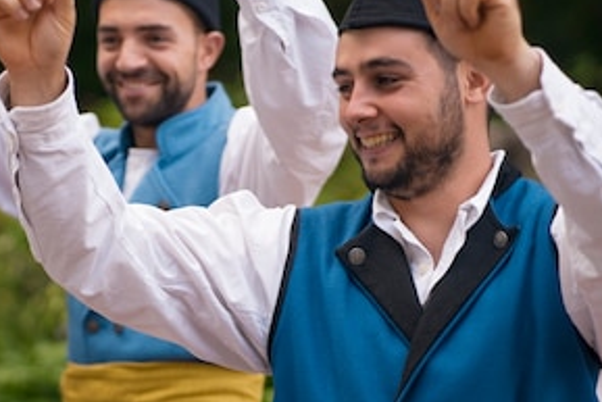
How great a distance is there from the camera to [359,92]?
319 centimetres

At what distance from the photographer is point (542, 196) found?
3.20 m

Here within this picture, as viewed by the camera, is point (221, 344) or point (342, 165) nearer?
point (221, 344)

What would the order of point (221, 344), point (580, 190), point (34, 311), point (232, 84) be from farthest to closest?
point (232, 84)
point (34, 311)
point (221, 344)
point (580, 190)

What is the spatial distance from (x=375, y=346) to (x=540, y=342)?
253 millimetres

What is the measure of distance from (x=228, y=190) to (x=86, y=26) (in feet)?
37.7

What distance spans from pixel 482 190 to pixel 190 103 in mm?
1276

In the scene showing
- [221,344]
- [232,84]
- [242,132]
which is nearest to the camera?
[221,344]

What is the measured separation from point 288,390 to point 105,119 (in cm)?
550

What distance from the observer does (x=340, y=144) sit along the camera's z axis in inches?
155

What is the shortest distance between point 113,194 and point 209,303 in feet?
0.80

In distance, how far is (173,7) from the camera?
4.36 metres

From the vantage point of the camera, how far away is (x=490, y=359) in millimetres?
3055

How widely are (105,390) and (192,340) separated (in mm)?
972

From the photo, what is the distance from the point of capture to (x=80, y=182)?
304 cm

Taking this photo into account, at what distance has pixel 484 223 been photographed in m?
3.17

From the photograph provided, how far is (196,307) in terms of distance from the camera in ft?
10.6

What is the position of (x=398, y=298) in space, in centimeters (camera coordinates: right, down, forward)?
(15, 15, 313)

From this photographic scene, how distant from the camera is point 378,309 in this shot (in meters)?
3.14

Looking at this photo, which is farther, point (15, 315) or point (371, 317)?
point (15, 315)

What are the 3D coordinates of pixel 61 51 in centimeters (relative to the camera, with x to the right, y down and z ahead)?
(-37, -23, 304)

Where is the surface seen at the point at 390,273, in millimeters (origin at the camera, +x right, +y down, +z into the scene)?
(141, 115, 3159)
